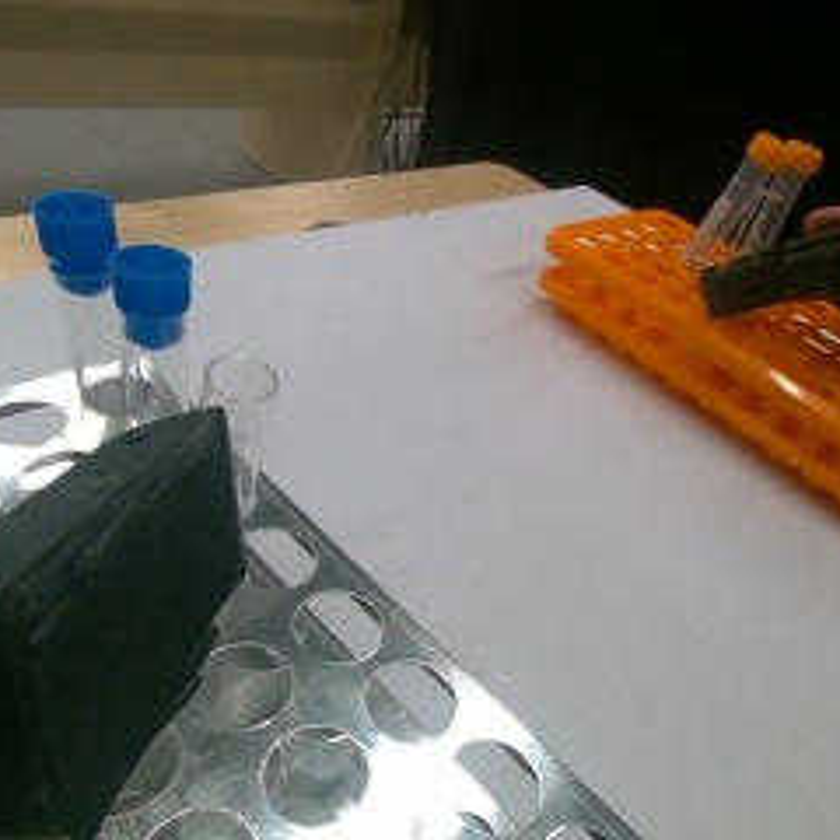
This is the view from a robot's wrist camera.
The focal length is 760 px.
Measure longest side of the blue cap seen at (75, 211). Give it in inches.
0.8
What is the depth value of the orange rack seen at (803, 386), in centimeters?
36.6
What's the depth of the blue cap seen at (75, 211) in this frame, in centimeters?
16.7
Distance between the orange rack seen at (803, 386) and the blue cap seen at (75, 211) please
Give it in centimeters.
30.7
